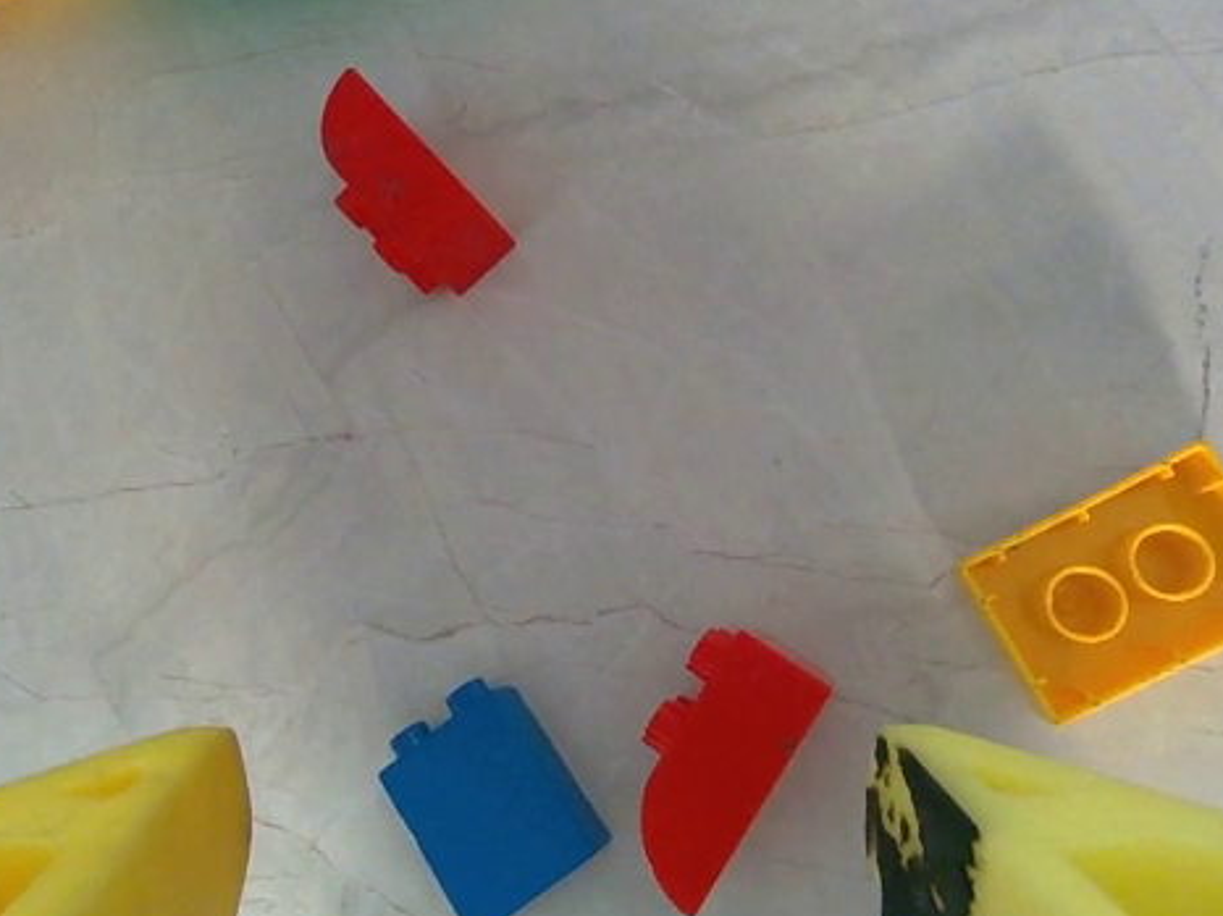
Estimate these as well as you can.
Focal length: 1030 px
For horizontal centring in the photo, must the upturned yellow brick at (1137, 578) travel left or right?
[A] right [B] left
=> [B]
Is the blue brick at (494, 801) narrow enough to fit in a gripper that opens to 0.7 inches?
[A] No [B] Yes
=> [A]
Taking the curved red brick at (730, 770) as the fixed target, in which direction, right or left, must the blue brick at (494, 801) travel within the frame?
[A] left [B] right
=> [B]
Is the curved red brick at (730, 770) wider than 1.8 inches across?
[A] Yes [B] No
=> [B]
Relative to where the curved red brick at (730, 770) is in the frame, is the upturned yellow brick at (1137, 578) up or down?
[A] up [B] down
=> [A]
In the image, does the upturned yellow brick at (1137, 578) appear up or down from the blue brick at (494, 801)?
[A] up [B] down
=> [A]
